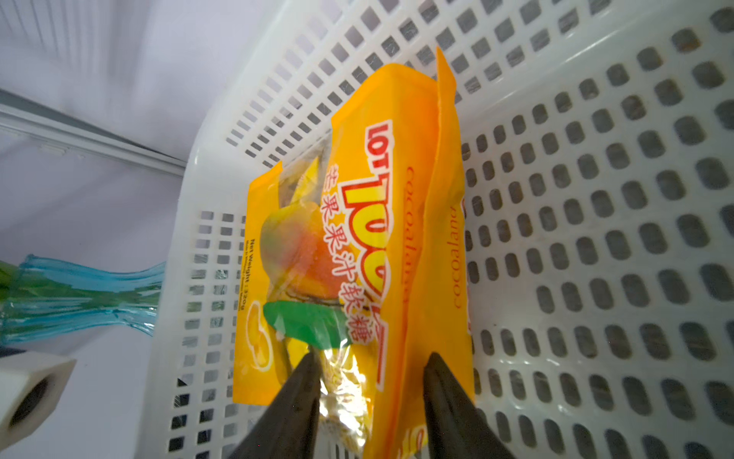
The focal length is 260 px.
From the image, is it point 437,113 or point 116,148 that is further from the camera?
point 116,148

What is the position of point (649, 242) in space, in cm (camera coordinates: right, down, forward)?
(9.9, 0.6, 9.0)

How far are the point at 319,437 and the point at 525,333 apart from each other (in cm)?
10.1

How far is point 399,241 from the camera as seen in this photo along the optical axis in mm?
90

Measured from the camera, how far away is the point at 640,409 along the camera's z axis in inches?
3.40

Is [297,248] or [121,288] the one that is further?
[121,288]

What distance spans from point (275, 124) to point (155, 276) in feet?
0.922

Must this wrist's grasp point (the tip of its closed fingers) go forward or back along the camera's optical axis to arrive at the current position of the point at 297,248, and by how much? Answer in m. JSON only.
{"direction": "forward", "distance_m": 0.027}

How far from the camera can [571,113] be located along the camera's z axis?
0.112 meters

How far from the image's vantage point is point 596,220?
3.96 inches

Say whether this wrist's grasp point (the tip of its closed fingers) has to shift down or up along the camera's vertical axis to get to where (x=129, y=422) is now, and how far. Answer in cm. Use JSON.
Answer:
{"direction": "down", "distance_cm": 27.7}

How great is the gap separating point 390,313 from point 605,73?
12.6cm

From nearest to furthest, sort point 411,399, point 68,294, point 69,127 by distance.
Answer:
point 411,399
point 68,294
point 69,127

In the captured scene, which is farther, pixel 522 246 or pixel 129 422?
pixel 129 422

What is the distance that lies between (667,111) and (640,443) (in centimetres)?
10.7

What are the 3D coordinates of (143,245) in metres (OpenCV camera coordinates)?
(-0.429, 0.038, 0.490)

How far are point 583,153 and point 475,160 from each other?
4.5 centimetres

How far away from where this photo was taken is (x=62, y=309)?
0.269 meters

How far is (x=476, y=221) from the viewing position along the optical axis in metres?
0.134

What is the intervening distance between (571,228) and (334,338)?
10.4 cm

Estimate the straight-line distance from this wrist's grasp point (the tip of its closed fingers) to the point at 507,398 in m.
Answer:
0.067

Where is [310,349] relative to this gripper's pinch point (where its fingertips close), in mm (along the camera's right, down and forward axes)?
(-23, -5, 5)

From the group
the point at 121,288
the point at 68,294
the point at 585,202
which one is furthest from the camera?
the point at 121,288

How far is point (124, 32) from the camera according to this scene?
0.863ft

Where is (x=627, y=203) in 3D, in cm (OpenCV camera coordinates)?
(9.7, -0.7, 9.5)

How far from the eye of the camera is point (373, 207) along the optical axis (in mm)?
96

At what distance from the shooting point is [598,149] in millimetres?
104
